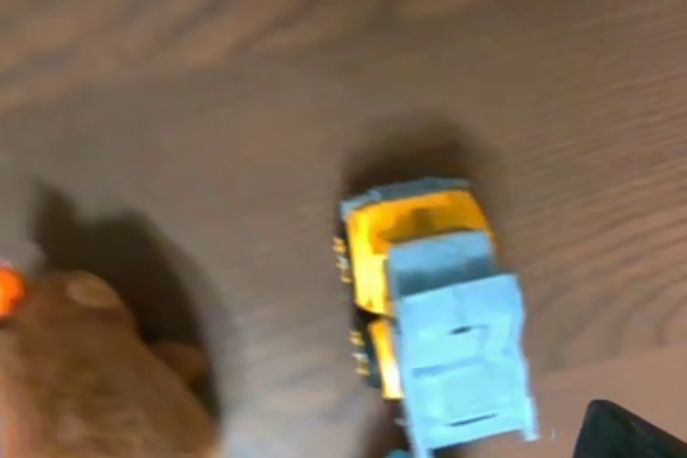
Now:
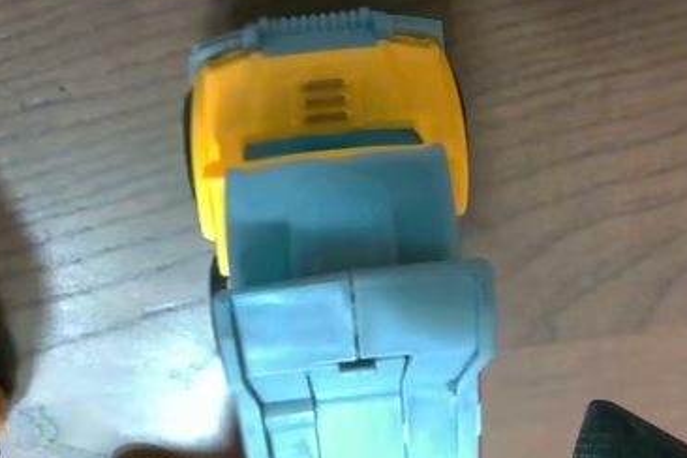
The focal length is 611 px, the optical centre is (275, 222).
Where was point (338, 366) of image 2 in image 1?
[452, 332]
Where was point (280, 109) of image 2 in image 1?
[402, 224]
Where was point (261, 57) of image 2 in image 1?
[385, 202]
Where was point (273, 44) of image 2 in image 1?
[389, 196]
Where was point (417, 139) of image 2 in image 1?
[472, 229]
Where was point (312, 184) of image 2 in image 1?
[429, 252]
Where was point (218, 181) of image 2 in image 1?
[380, 256]
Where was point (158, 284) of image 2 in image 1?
[314, 349]
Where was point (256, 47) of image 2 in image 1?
[381, 199]
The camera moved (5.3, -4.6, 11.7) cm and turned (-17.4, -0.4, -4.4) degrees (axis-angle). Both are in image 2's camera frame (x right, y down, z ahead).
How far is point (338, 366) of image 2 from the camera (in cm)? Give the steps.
In image 1: (452, 332)
Lens distortion: small
Corrected for the turn = (452, 332) rotated by (17.4, 0.4, 4.4) degrees = (453, 158)
Parallax in y = 158 - 366 = -208 px
Pixels from centre = 158 - 222 = -64 px
Depth = (focal length × move down - pixels from centre × move ahead) / parallax = (611 × (-4.6) - (-64) × 11.7) / (-208) = (-2810.6 - (-748.8)) / (-208) = -2061.8 / (-208) = 9.9 cm
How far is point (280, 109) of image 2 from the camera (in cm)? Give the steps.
In image 1: (402, 224)
Lens distortion: small
Corrected for the turn = (402, 224) rotated by (17.4, 0.4, 4.4) degrees = (419, 43)
Parallax in x = 419 - 280 = 139 px
Pixels from centre = 419 - 275 = 144 px
Depth = (focal length × move right - pixels from centre × move ahead) / parallax = (611 × 5.3 - 144 × 11.7) / 139 = (3238.3 - 1684.8) / 139 = 1553.5 / 139 = 11.2 cm
